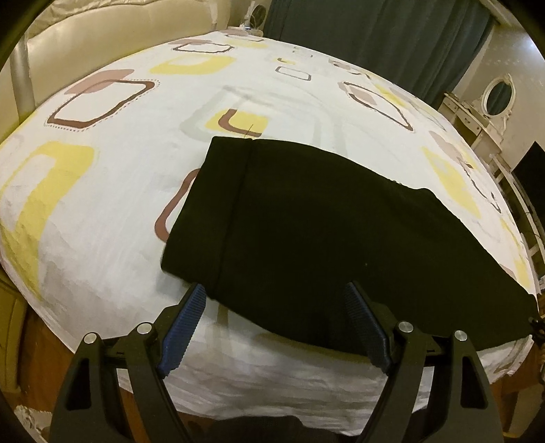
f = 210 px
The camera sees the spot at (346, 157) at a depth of 29 centimeters.
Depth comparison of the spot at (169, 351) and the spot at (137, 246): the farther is the spot at (137, 246).
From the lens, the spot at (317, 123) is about 33 centimeters away.
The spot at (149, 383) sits 4 centimeters from the camera.
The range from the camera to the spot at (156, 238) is 16 centimeters.
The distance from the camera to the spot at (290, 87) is 43 centimeters.
